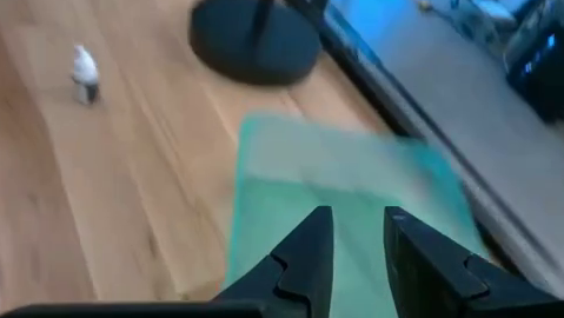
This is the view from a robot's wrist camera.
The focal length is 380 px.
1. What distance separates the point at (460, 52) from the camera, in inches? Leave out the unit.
105.2
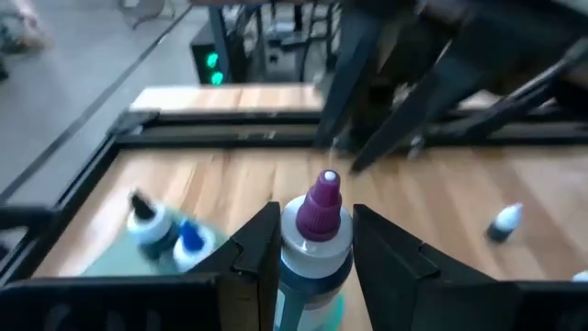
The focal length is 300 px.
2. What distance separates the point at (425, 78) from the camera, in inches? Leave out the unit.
4.5
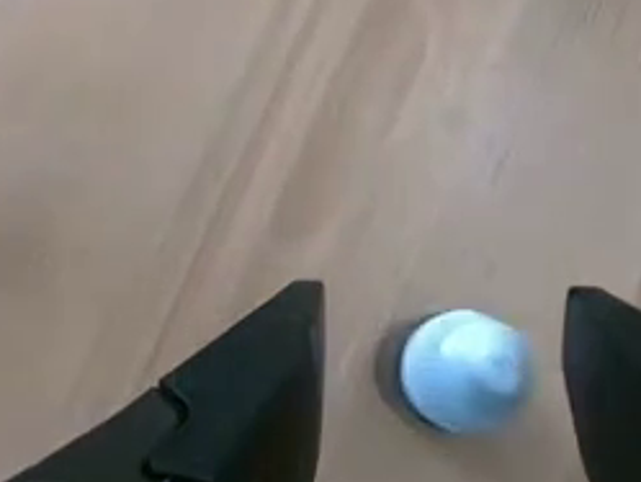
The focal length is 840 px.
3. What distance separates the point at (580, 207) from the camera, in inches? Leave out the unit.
6.2
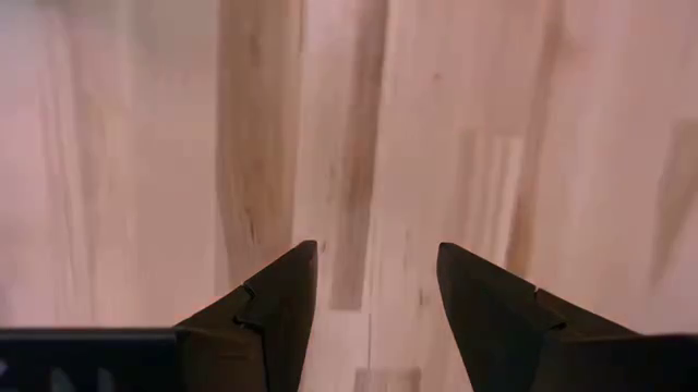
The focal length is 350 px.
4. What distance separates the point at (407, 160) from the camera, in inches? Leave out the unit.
7.9
